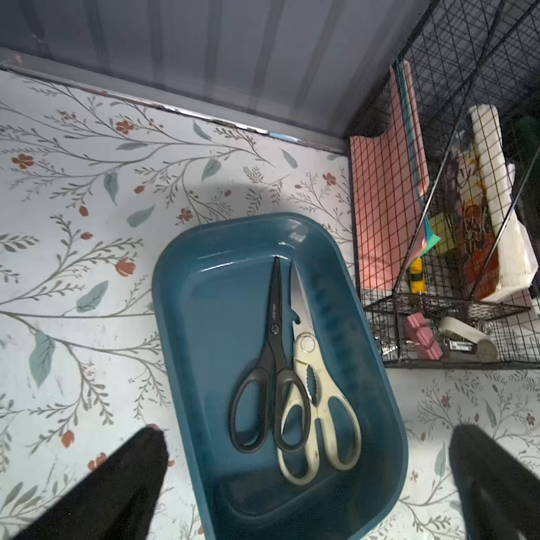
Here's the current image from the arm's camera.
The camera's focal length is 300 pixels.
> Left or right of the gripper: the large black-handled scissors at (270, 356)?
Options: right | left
left
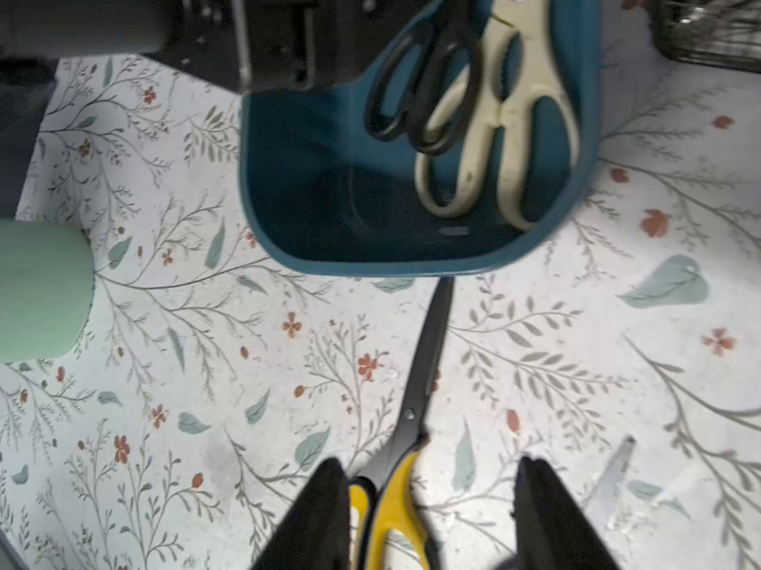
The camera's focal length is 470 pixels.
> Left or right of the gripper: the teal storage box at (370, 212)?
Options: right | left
left
